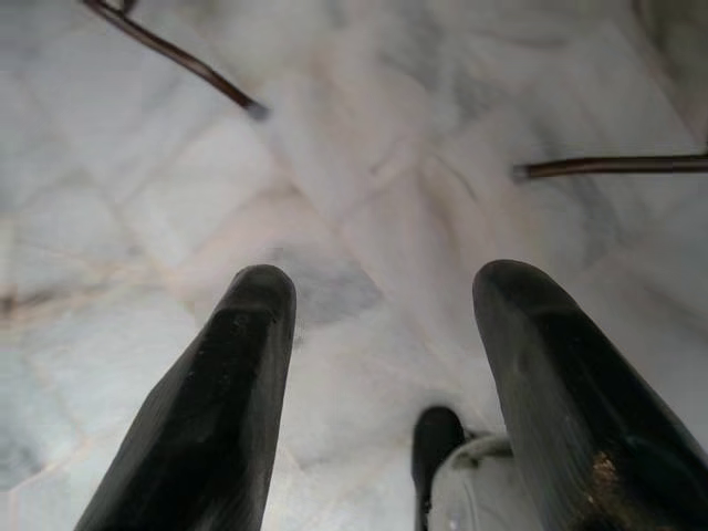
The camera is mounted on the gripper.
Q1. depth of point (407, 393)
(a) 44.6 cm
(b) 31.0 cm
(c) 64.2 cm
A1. (c)

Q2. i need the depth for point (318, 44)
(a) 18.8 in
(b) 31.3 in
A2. (b)

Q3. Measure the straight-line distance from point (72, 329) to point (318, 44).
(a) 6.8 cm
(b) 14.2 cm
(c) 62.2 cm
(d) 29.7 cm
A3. (c)

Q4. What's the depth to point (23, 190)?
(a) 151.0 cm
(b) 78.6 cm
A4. (b)

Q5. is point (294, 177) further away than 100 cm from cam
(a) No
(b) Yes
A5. (a)

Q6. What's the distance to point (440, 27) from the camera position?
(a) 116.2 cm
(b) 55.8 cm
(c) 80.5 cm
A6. (c)

